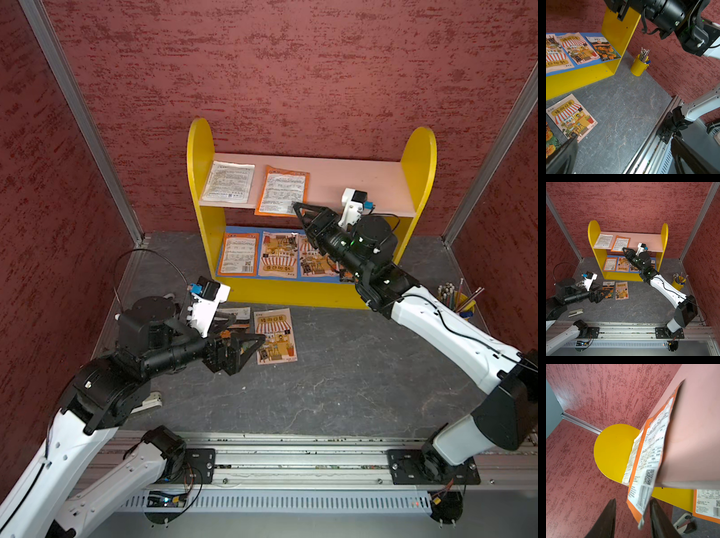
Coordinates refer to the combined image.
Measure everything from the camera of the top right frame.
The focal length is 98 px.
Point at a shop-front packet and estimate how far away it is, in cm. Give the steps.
Location: (571, 117)
Edges: (557, 102), (586, 134)
Span in pixels = √((586 - 557)² + (134 - 102)²) = 43 px
Actual span ≈ 17.2 cm
Distance = focal length × actual span / span in pixels = 98 × 17.2 / 43 = 39.2 cm
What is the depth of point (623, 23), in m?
0.453
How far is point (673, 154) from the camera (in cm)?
9.3
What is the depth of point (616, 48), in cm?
53.7
